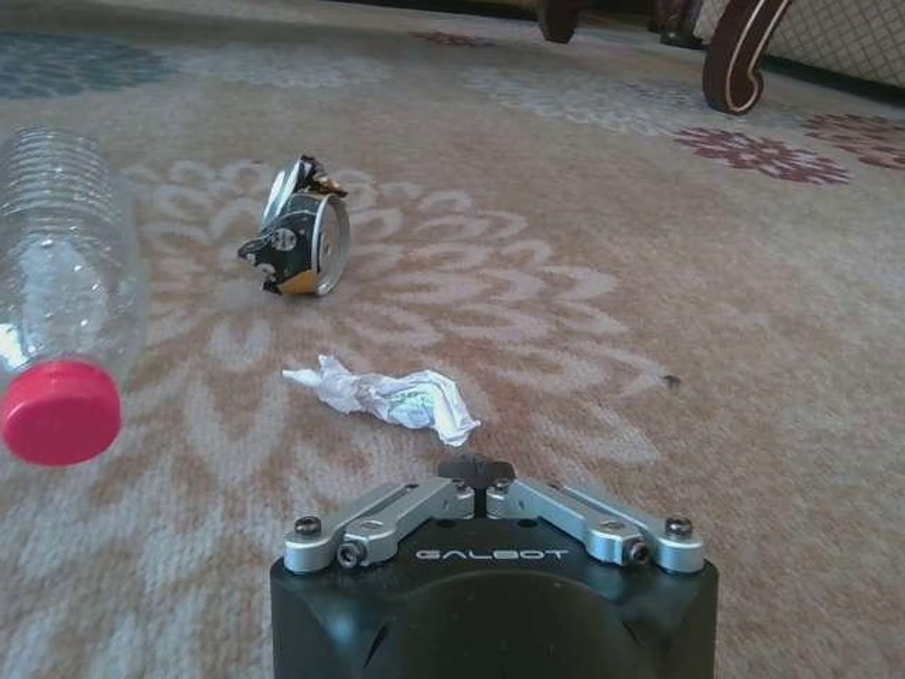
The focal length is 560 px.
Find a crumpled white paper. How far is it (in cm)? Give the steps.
Position in the image: (385, 398)
Endpoints: (313, 369), (474, 418)
Size in the image = sqrt((474 - 313)**2 + (418 - 369)**2) = 168 px
True size ~ 7.6 cm
Depth = focal length * true size / size in the image = 560 * 7.6 / 168 = 25.3 cm
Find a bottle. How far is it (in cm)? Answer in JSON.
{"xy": [65, 283], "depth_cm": 20.0}
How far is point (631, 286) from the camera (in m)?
0.359
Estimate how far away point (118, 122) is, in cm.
51.0
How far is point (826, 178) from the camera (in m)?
0.631
